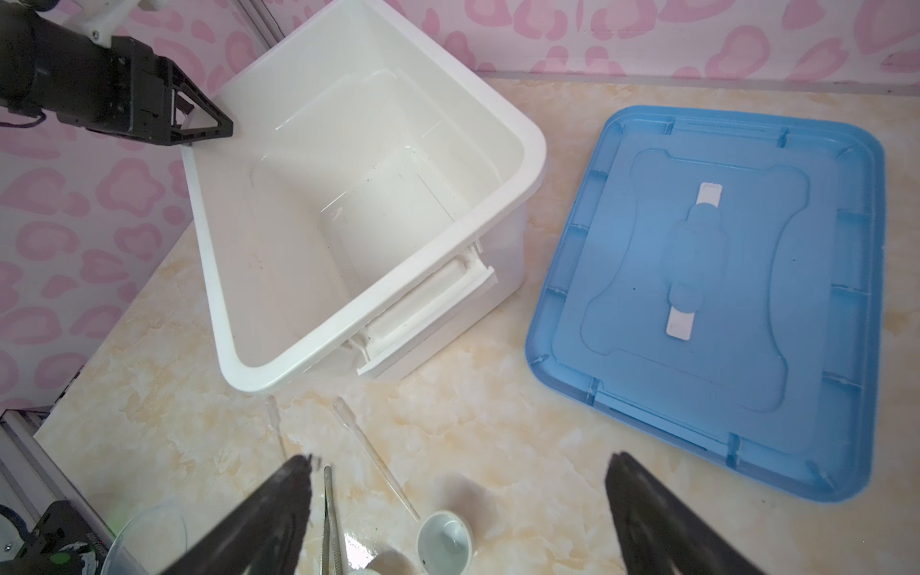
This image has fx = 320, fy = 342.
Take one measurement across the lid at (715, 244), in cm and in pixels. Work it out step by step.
Physical span ≈ 33.5 cm
Edge pixels: (693, 451), (729, 113)
Span in pixels = √((729 - 693)² + (451 - 113)²) = 340 px
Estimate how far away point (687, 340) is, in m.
0.285
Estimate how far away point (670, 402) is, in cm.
27.0
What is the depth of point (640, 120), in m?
0.387
